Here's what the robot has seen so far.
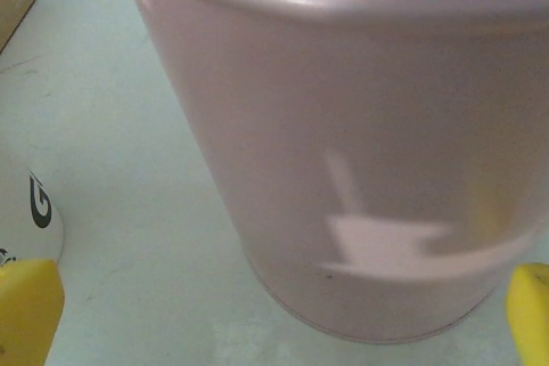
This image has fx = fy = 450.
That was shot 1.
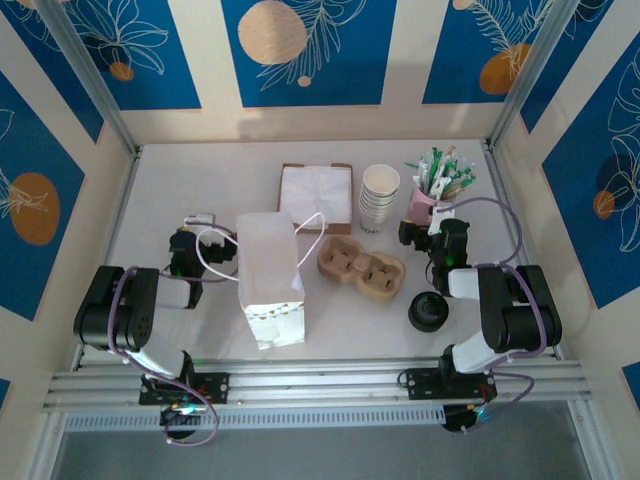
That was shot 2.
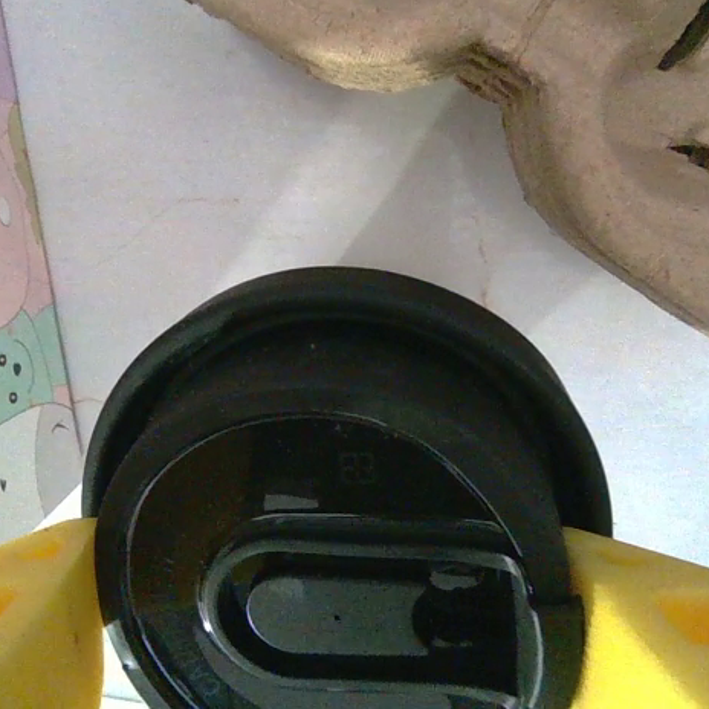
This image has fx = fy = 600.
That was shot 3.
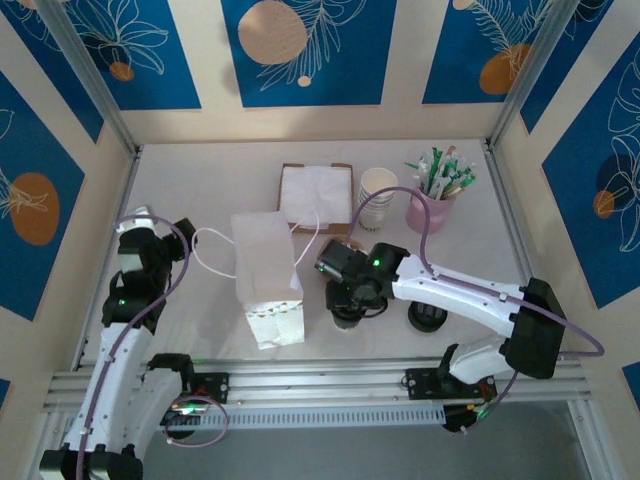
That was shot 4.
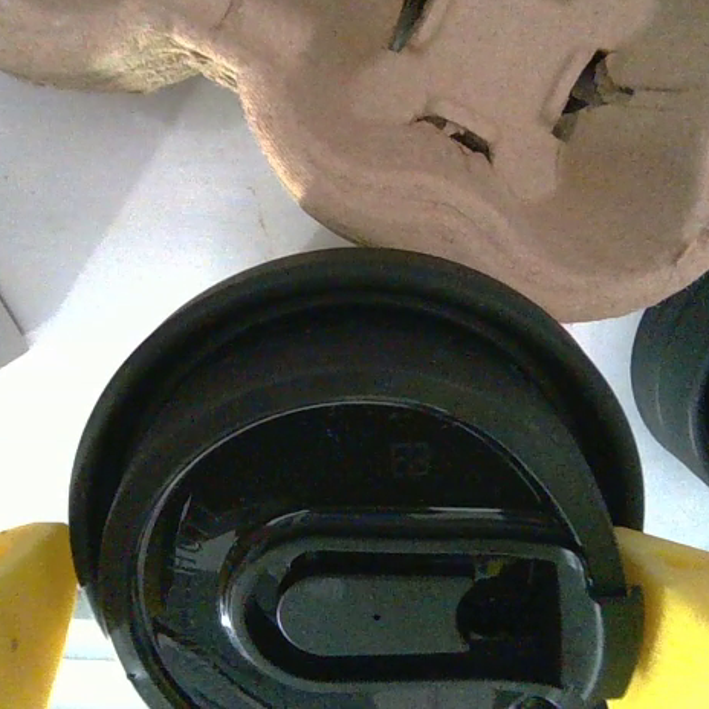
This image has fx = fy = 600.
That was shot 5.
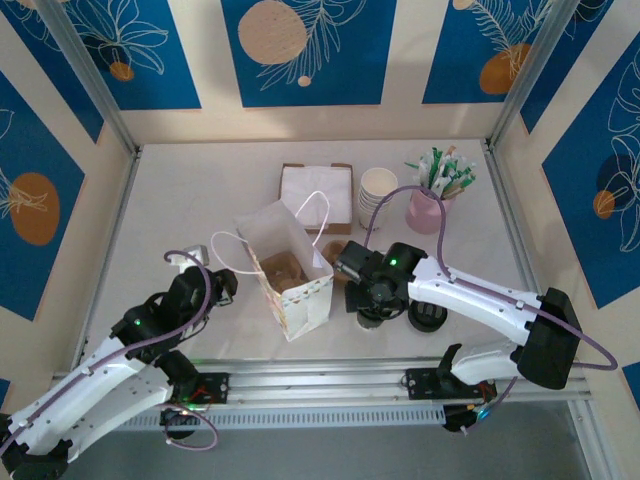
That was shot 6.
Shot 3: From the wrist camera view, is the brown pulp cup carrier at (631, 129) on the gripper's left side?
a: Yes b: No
b

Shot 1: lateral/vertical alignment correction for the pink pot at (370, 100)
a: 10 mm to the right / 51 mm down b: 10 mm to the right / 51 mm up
b

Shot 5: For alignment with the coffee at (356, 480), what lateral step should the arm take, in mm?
3 mm to the right

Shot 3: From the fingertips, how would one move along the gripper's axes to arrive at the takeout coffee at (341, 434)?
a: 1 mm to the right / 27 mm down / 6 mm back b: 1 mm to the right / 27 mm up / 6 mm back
b

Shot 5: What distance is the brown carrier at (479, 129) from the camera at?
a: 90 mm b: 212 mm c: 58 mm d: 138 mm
d

